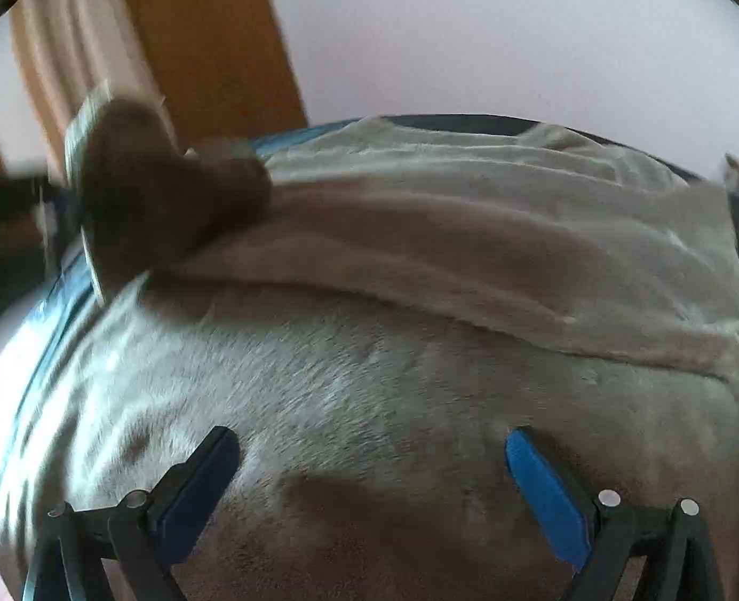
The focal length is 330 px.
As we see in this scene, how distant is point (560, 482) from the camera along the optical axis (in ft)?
0.213

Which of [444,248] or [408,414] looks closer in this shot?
[408,414]

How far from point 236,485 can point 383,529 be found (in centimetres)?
5.7

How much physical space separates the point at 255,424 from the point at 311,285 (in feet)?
0.237

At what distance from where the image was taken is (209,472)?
79 mm

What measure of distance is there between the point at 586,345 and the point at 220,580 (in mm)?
170

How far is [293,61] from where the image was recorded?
127.8 cm

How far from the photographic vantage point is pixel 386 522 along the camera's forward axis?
88 mm

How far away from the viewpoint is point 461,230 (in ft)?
0.527

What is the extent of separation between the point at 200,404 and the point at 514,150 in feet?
0.915

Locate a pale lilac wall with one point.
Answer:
(501, 32)

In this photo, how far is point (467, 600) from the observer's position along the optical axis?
64 mm

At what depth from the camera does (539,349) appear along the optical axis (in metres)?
0.120

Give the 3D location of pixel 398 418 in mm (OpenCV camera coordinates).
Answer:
(10, 42, 111)

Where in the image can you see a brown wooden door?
[213,43]

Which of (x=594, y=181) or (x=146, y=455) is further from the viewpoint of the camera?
(x=594, y=181)

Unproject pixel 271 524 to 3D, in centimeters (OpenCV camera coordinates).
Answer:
(-3.4, 7.6, 9.0)

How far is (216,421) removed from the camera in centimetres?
12.0

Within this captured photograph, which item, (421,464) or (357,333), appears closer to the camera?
(421,464)
